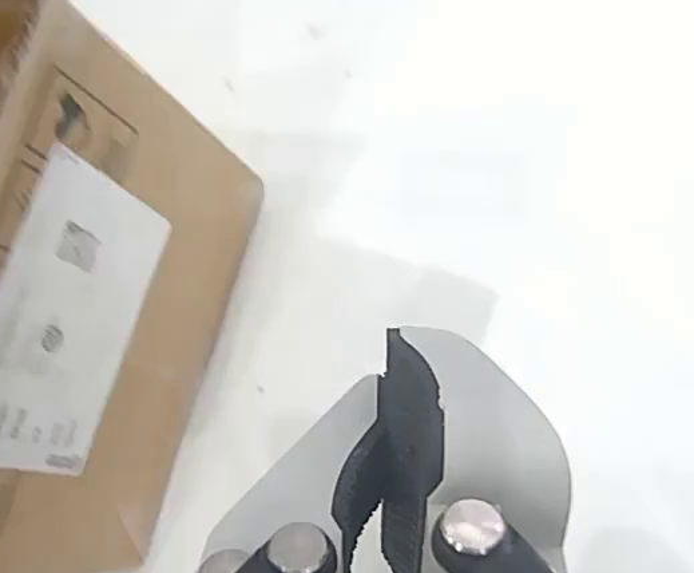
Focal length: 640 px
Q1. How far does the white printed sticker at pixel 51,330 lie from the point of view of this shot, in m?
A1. 0.271 m

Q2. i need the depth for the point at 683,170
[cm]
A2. 30.5 cm

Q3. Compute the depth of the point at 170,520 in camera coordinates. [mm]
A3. 358 mm

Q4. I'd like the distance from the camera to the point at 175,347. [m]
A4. 0.348 m

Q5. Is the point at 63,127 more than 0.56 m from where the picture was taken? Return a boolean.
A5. false

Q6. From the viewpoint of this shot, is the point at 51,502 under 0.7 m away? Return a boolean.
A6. true

